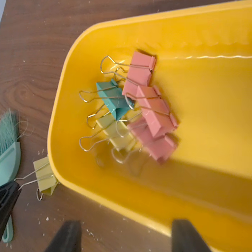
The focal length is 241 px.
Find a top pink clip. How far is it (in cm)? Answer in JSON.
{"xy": [156, 108], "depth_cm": 25.8}
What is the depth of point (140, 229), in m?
0.255
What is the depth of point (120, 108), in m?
0.293
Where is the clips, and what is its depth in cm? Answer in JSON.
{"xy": [112, 99], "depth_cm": 29.6}
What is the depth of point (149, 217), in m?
0.186
